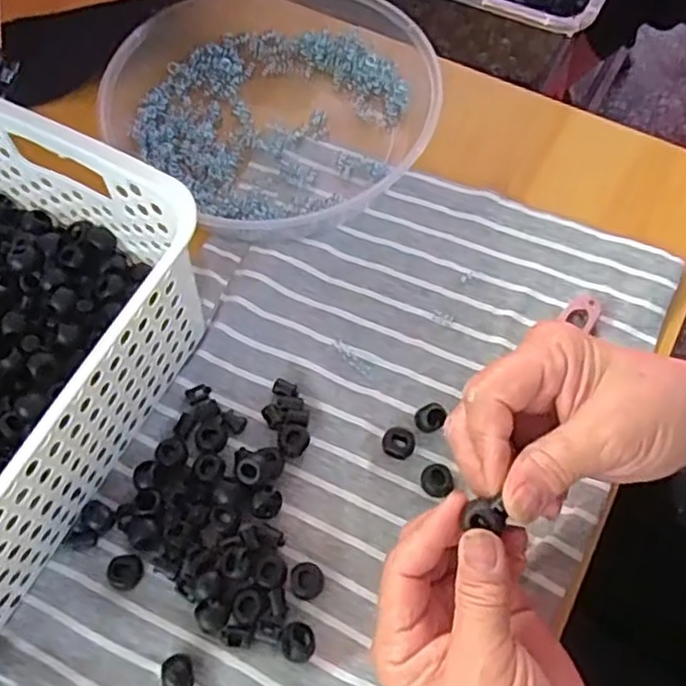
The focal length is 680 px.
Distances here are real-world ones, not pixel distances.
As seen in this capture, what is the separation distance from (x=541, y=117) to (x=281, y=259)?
0.746ft

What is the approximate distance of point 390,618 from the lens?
0.296m

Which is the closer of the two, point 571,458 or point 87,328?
point 571,458

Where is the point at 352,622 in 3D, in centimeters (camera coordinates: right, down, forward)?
(0.4, 14.0, 34.8)

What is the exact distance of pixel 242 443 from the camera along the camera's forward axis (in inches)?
15.12

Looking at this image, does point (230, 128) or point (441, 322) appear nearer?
point (441, 322)

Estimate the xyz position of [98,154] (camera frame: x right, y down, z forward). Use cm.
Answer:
(-12.1, -9.4, 32.7)

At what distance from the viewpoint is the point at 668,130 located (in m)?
1.207

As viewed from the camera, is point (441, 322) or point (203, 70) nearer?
point (441, 322)

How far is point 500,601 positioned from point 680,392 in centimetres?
11.4

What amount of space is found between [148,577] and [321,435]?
118mm

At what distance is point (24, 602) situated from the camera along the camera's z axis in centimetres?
34.5

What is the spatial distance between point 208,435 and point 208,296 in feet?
0.305

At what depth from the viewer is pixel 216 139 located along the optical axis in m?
0.471

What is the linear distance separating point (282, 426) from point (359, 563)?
0.273 feet

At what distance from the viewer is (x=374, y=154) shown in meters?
0.482

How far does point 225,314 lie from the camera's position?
41.2 centimetres

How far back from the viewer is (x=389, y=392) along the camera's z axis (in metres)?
0.398

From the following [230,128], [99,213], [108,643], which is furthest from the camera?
[230,128]

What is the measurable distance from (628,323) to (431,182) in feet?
0.508

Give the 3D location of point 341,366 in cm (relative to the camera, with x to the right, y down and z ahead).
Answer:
(-0.1, 1.3, 40.3)

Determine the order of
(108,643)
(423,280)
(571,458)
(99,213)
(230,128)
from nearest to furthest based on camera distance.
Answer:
(571,458) → (108,643) → (99,213) → (423,280) → (230,128)

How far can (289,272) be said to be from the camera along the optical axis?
428mm
